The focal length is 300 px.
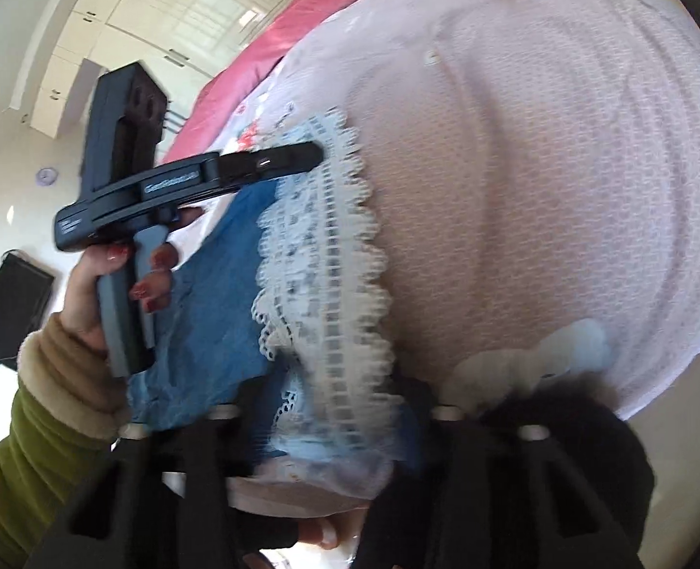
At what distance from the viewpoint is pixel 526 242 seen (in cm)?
8.9

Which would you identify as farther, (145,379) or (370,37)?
(145,379)

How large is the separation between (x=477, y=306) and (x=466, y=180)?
2.00 inches

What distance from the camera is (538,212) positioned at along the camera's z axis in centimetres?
8.7

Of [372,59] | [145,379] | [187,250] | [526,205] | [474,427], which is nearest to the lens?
[474,427]

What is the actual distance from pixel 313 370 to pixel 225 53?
2956 millimetres

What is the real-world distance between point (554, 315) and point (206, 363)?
0.214 metres

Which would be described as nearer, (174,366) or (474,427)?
(474,427)

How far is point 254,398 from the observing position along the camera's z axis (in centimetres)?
8.8

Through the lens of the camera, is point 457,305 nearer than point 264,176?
Yes

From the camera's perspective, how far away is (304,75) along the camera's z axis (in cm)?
35.4

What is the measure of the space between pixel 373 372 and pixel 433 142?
0.105 meters

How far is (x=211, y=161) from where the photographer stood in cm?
13.1

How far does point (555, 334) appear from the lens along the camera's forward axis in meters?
0.079

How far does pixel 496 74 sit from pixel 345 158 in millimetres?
97

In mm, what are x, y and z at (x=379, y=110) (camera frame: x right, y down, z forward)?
(20, -111, 166)

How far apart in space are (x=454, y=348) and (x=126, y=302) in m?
0.196

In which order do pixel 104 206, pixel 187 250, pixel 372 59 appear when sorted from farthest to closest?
pixel 187 250, pixel 372 59, pixel 104 206

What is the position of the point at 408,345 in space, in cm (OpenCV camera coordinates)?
(2.2, 2.3, 11.0)

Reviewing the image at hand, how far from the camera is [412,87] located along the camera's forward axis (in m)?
0.152

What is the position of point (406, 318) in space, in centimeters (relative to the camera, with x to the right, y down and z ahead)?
(2.2, 1.3, 11.2)

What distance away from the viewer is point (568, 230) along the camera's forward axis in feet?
0.261

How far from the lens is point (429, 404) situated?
0.084m
